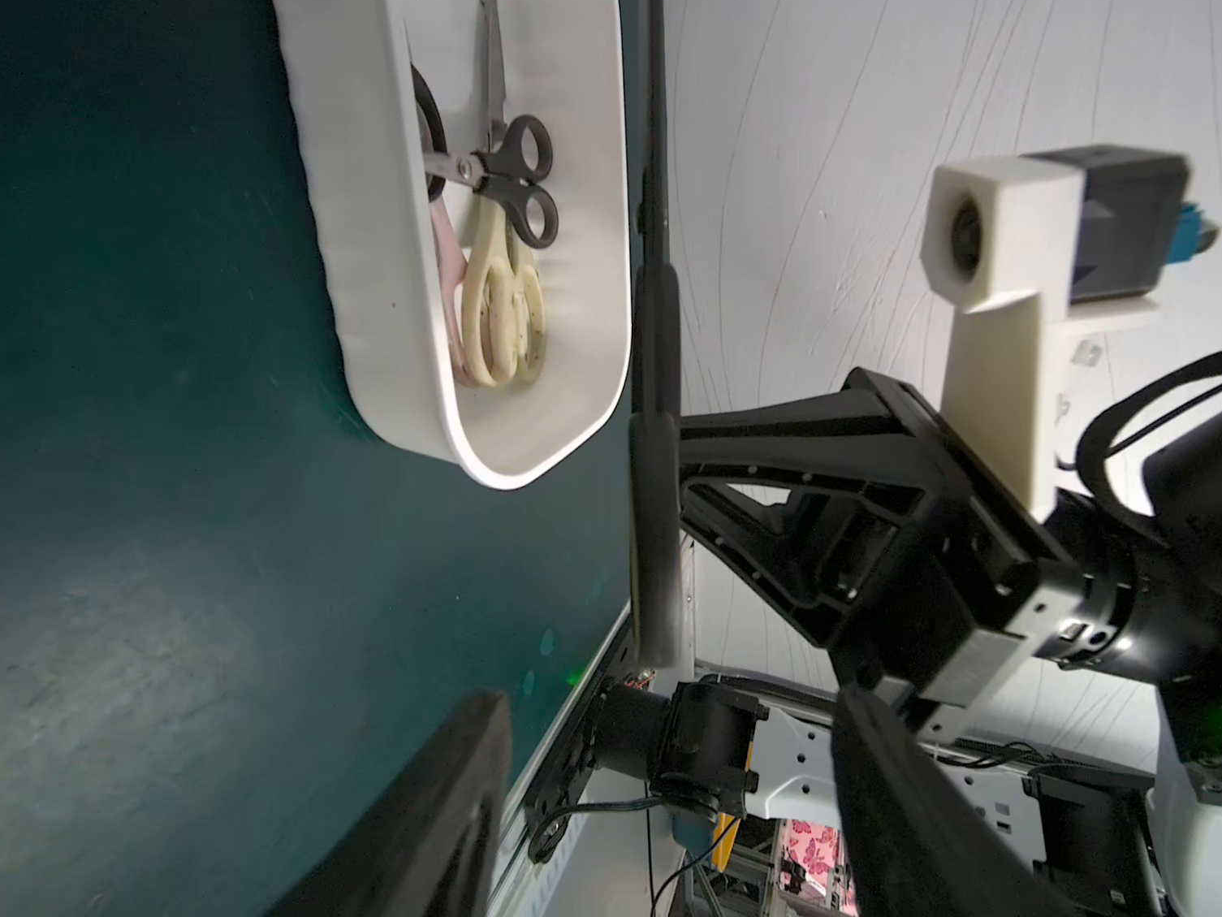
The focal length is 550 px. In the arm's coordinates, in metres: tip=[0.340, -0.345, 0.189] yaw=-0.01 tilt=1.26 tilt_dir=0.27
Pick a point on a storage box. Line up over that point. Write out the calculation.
Storage box: pixel (374, 278)
Where the gripper would land: (76, 571)
Gap right in the picture ≈ 0.073 m
Gap up in the picture ≈ 0.075 m
Picture right, in the arm's axes = (cos(yaw), sin(yaw)) = (cos(-0.01), sin(-0.01)) = (1.000, -0.010)
Picture up, in the arm's axes = (-sin(yaw), cos(yaw)) = (0.010, 1.000)
Move = gap right * picture right + gap up * picture up = 0.073 * (1.000, -0.010) + 0.075 * (0.010, 1.000) = (0.074, 0.074) m
New position = tip + move = (0.340, -0.345) + (0.074, 0.074) = (0.414, -0.271) m
Length of the move = sqrt(0.074^2 + 0.074^2) = 0.105 m
Lined up to begin with (within 0.02 m)? 0.105 >= 0.02, so no
